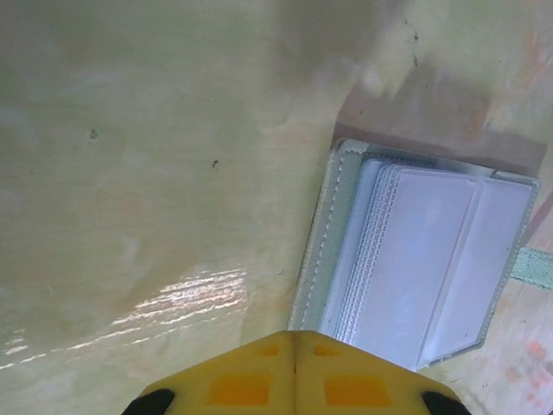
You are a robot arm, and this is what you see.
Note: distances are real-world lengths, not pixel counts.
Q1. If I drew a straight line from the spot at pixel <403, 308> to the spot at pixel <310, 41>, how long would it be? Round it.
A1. about 10 cm

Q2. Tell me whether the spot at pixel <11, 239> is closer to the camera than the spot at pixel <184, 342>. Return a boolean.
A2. true

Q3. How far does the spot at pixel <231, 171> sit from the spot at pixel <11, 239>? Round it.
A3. about 5 cm

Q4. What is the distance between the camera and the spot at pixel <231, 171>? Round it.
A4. about 10 cm

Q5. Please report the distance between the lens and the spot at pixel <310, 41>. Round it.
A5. about 10 cm

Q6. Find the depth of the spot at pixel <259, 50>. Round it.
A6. about 10 cm

